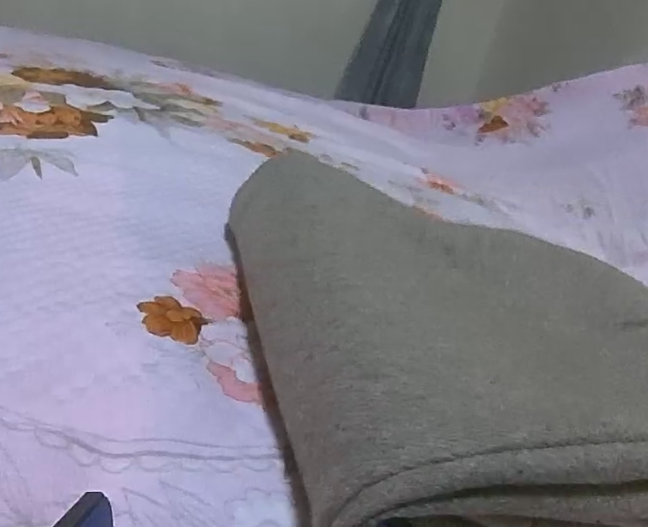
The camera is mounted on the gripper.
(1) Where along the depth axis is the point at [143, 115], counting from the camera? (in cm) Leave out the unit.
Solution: 56.8
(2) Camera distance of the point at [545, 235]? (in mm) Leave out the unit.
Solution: 780
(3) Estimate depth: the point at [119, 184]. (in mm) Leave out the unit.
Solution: 378
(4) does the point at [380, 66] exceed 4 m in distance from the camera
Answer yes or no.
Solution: no
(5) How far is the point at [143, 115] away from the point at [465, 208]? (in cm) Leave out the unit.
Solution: 35.3
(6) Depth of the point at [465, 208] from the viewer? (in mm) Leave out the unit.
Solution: 701
